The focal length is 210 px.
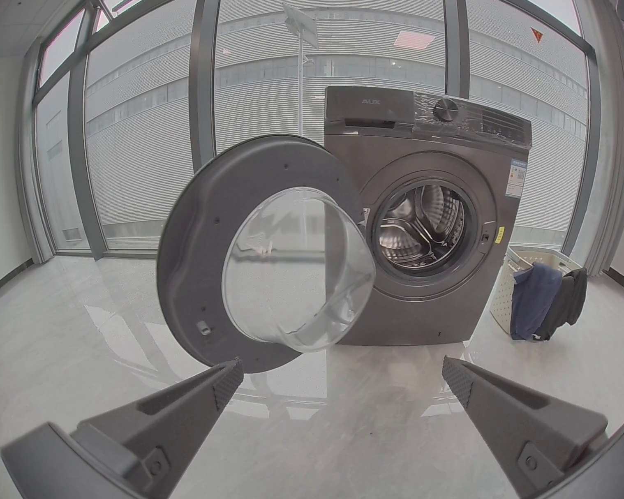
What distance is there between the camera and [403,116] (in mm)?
423

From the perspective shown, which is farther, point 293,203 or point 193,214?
point 293,203

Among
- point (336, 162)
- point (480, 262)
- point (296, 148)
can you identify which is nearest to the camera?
point (296, 148)

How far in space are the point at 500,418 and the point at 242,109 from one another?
150.8 cm

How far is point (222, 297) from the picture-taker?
0.294 m

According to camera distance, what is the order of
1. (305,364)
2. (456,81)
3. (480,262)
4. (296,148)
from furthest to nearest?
(456,81) → (305,364) → (480,262) → (296,148)

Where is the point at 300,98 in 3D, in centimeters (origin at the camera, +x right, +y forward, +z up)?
(-8.5, 108.1, 86.9)

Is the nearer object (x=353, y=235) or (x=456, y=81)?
(x=353, y=235)

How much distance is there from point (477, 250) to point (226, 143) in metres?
1.431

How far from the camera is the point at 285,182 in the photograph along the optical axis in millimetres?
319

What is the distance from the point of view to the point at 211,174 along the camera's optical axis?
248 mm

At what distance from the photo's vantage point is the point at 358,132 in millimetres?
465

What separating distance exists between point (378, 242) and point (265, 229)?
0.375 meters

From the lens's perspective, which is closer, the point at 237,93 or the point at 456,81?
the point at 456,81

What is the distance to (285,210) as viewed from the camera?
31.5 centimetres

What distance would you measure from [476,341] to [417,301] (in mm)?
409

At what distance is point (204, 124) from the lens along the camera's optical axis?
1.110 meters

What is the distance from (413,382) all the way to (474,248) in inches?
19.01

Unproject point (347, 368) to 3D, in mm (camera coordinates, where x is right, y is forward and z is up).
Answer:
(117, 678, -416)

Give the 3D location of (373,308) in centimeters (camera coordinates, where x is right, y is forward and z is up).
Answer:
(19.9, 66.7, -19.6)

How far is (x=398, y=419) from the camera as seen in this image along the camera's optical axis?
481 mm

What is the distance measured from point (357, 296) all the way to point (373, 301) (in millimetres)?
267

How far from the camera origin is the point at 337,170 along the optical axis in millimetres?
392
